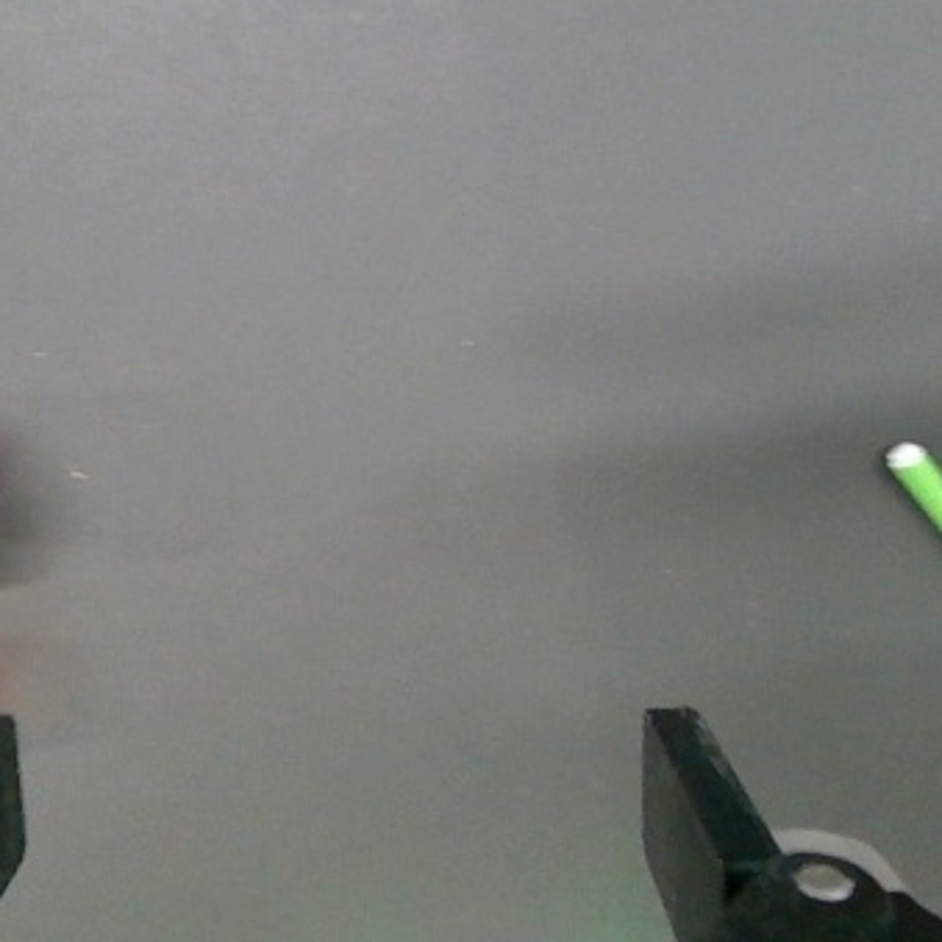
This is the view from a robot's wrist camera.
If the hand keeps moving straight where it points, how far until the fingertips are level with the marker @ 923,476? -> 33.9 centimetres from the fingertips.
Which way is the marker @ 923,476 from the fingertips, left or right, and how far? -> 25.4 centimetres to the right to line up with the marker @ 923,476.
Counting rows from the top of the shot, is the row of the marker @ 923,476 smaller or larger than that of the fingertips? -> The row number is smaller for the marker @ 923,476.
